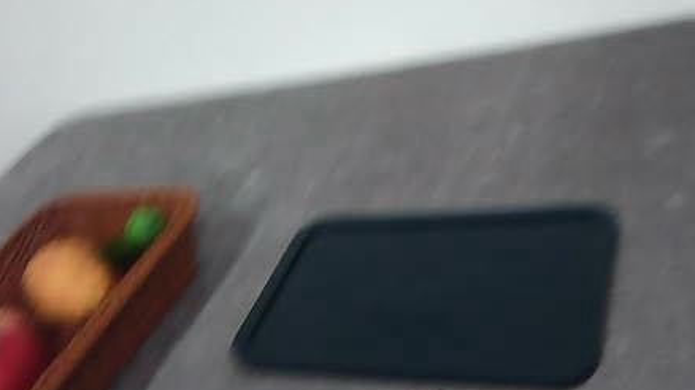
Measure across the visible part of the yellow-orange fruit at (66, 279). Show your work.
Real size: about 7.1 cm
Endpoints: (34, 311), (97, 249)
Size in the image = sqrt((97 - 34)^2 + (311 - 249)^2) = 88 px
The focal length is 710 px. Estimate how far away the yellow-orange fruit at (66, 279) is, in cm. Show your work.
Distance from the camera = focal length * real size / size in the image = 710 * 7.1 / 88 = 57.3 cm
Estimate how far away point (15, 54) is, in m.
0.943
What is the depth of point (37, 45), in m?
0.924
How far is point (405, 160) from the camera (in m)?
0.655
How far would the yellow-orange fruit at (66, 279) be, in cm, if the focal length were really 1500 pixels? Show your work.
Distance from the camera = focal length * real size / size in the image = 1500 * 7.1 / 88 = 121.0 cm
